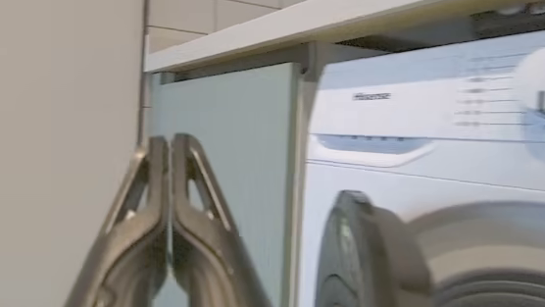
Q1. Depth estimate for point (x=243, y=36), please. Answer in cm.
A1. 87.3 centimetres

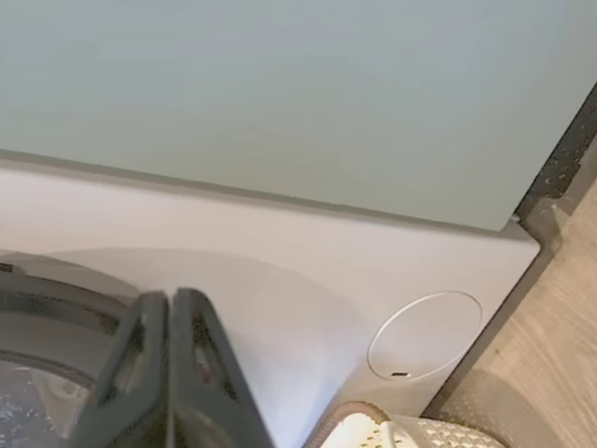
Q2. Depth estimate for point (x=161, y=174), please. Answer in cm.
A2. 39.7 centimetres

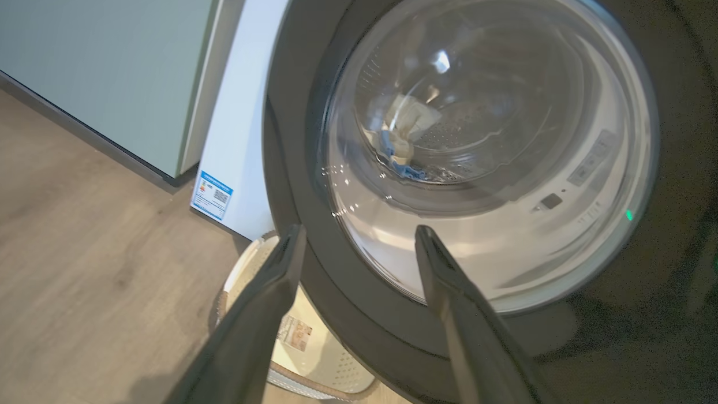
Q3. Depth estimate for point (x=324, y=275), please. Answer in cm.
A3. 36.1 centimetres

